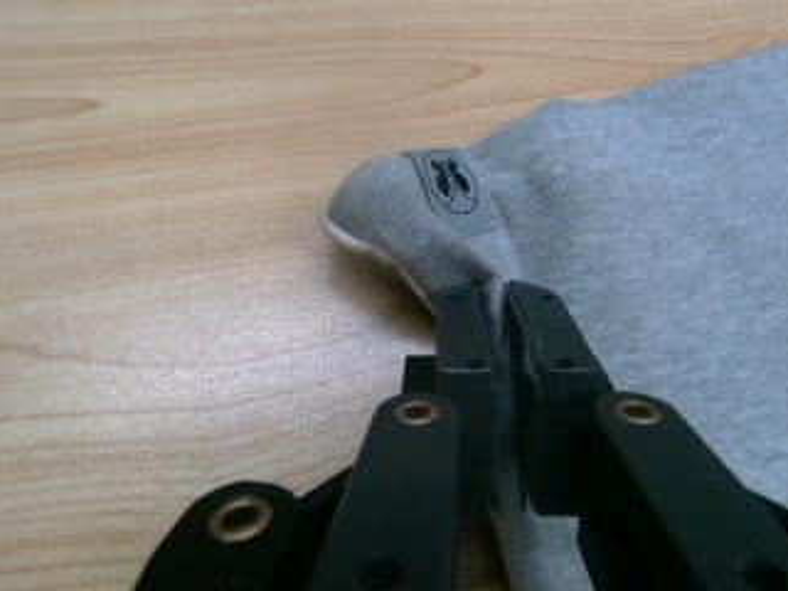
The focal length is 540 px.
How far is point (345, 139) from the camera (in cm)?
13.5
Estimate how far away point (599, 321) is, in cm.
10.1
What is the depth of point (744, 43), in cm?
17.2
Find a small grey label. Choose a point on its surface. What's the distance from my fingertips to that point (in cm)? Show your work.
Where the fingertips would meet: pixel (486, 331), depth: about 11.4 cm
Small grey label: pixel (456, 198), depth: about 10.1 cm
Forward = object depth - fingertip depth = 10.1 - 11.4 = -1.3 cm
Right of the fingertips: about -0.7 cm
Down from the fingertips: about -2.6 cm
Straight-line distance = sqrt(forward^2 + right^2 + down^2) = sqrt((-1.3)^2 + (-0.7)^2 + (-2.6)^2) = 3.0 cm
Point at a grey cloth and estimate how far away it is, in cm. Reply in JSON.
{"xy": [730, 203], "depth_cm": 12.9}
